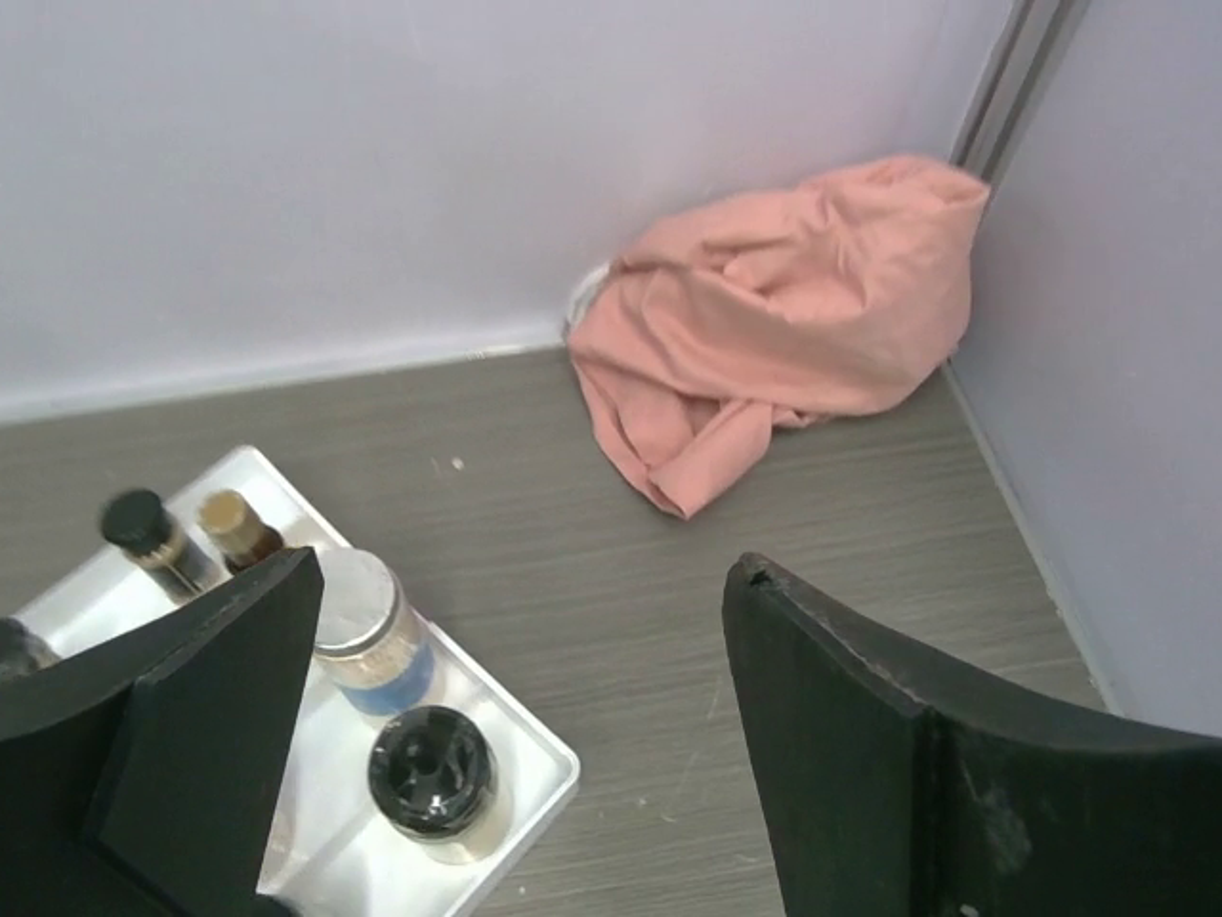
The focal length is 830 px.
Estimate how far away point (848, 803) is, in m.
0.09
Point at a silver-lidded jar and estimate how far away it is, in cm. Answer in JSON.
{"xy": [375, 648], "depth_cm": 42.2}
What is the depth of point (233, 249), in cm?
61.8
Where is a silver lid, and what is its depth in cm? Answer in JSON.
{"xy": [363, 587], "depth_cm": 42.6}
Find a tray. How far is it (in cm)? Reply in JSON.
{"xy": [346, 868], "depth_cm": 49.2}
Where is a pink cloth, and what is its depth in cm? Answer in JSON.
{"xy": [779, 310], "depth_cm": 53.4}
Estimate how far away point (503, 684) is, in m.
0.55
